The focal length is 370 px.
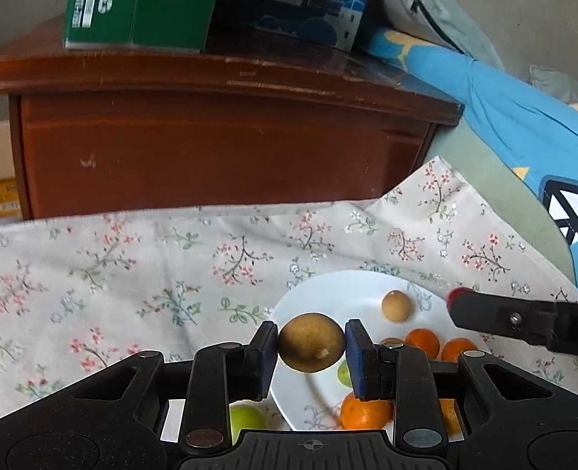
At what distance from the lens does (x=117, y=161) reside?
30.1cm

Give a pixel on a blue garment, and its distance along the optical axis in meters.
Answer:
(563, 155), 0.289 meters

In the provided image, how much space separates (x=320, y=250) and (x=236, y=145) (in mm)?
132

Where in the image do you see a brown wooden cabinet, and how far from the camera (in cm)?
[223, 145], 33.3 cm

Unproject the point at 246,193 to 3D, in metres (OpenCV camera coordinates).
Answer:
(-0.044, -0.043, 0.383)

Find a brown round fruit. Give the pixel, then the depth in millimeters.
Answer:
(310,343), 140 millimeters

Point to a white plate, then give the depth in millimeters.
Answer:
[338, 294], 324 millimeters

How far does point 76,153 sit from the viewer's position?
0.278 m

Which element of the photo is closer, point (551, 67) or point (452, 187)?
point (452, 187)

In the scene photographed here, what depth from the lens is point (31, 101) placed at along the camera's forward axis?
0.233 m

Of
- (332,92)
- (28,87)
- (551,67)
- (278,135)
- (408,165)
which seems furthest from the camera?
(551,67)

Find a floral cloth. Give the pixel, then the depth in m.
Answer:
(113, 274), 0.288 m

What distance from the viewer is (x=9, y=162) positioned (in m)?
0.354

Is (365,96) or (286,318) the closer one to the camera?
(286,318)

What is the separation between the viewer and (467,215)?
392 millimetres

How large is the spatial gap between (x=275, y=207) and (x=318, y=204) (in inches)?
2.11

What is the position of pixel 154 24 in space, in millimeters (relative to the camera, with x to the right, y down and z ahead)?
(-102, -154, 232)

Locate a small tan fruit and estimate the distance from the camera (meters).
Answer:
(397, 305), 0.310 meters

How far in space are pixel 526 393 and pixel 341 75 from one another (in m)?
0.308

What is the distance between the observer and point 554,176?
0.300m

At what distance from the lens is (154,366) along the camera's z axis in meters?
0.091

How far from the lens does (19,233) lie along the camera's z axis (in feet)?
0.932
